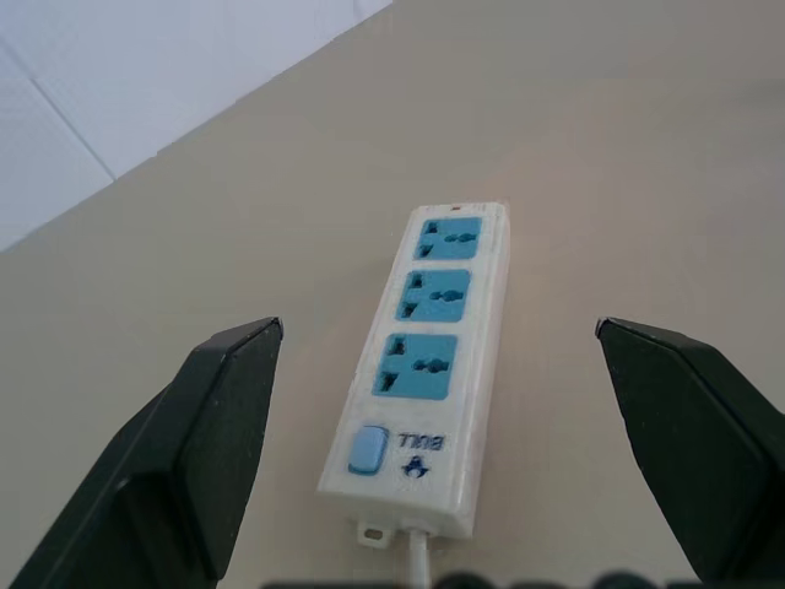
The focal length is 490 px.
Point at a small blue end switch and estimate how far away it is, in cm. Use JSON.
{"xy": [369, 444], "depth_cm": 17.8}
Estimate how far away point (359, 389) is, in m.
0.201
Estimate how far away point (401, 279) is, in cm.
24.3
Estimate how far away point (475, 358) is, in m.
0.198
